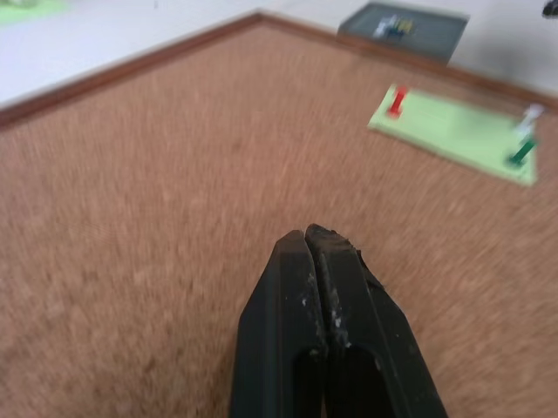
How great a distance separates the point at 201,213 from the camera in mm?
129

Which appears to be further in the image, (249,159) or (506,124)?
(506,124)

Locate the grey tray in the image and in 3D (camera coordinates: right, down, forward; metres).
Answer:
(406, 30), at (0.111, -0.157, 0.291)

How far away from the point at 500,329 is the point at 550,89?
220 mm

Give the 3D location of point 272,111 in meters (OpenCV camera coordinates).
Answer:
(-0.003, -0.053, 0.180)

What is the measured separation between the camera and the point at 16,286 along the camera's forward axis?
106 mm

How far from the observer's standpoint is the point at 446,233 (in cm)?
12.5

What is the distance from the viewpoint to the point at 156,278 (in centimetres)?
11.0

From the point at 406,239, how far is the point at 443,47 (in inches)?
9.01

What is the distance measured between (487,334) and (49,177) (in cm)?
17.1

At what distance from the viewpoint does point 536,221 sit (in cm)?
13.1

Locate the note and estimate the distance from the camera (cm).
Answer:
(454,130), 17.2 cm

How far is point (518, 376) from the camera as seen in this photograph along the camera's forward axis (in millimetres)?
92

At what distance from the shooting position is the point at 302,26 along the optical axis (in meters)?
0.26

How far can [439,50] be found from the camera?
272 mm

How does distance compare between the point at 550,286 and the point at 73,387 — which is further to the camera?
the point at 550,286

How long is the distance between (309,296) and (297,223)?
62mm

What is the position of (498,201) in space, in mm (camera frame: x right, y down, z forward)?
(89, -4, 138)

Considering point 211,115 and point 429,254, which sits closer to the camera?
point 429,254
